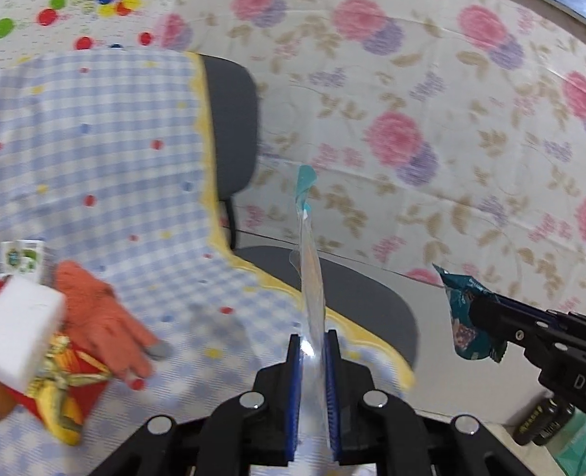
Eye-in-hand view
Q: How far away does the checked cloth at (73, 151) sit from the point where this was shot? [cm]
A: 29.4
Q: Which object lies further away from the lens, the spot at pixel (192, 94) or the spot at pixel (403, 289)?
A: spot at pixel (403, 289)
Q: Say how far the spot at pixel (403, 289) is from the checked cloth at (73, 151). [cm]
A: 66.1
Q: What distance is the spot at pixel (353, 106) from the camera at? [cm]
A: 53.9
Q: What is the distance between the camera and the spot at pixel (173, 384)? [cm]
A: 21.4
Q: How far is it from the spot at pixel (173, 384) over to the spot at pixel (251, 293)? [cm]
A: 17.6
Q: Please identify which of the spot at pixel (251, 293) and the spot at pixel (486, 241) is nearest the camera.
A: spot at pixel (251, 293)
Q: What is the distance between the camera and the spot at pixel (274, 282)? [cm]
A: 40.4
